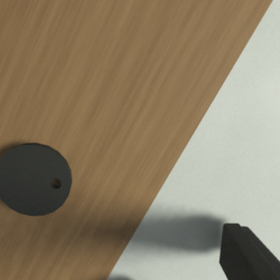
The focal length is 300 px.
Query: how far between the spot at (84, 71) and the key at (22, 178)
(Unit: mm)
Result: Approximately 42 mm.
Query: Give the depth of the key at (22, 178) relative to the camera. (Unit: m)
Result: Approximately 0.099 m.
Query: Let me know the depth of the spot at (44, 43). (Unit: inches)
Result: Approximately 3.6 in.
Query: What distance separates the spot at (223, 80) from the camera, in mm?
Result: Approximately 100 mm.
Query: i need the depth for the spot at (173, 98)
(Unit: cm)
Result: Approximately 10.0 cm.
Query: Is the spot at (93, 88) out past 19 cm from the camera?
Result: No.
